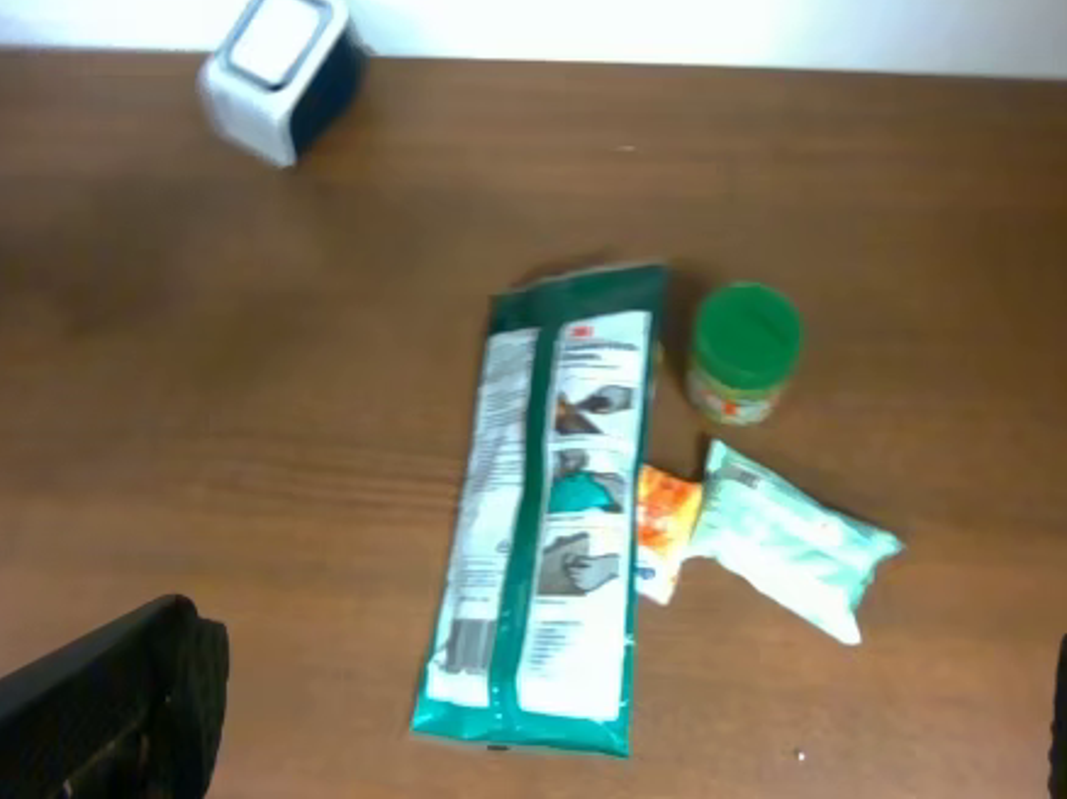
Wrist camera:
**Question:** Whats the length of the green packet at pixel x=524, y=680
**Answer:** 297 millimeters

**Question:** Width across the ribbed green plastic lid, please.
**Answer:** 67 millimeters

**Question:** What's the distance to the orange packet at pixel x=666, y=495 from the camera position?
**Answer:** 496 millimeters

